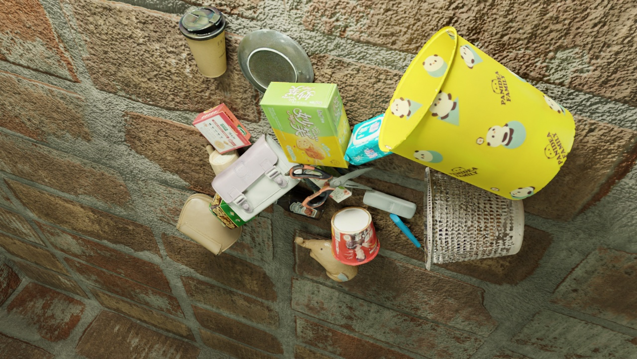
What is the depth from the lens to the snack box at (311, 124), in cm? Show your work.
Opposite edges: (270, 124), (349, 124)
Actual size across the line of sight ≈ 17.7 cm
Size in pixels = 349 − 270 = 79 px
Focal length ≈ 460 px
Depth = focal length × actual size / size in pixels = 460 × 17.7 / 79 = 103.1 cm
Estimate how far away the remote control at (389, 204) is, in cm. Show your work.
Opposite edges: (364, 195), (415, 212)
Actual size across the line of sight ≈ 13.9 cm
Size in pixels = √((415 − 364)² + (212 − 195)²) = 54 px
Depth = focal length × actual size / size in pixels = 460 × 13.9 / 54 = 118.4 cm
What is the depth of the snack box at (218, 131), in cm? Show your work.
Opposite edges: (205, 110), (238, 148)
Actual size across the line of sight ≈ 12.8 cm
Size in pixels = √((238 − 205)² + (148 − 110)²) = 50 px
Depth = focal length × actual size / size in pixels = 460 × 12.8 / 50 = 117.8 cm
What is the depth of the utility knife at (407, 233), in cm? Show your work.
Opposite edges: (391, 213), (421, 248)
Actual size across the line of sight ≈ 12.7 cm
Size in pixels = √((421 − 391)² + (248 − 213)²) = 46 px
Depth = focal length × actual size / size in pixels = 460 × 12.7 / 46 = 127.0 cm
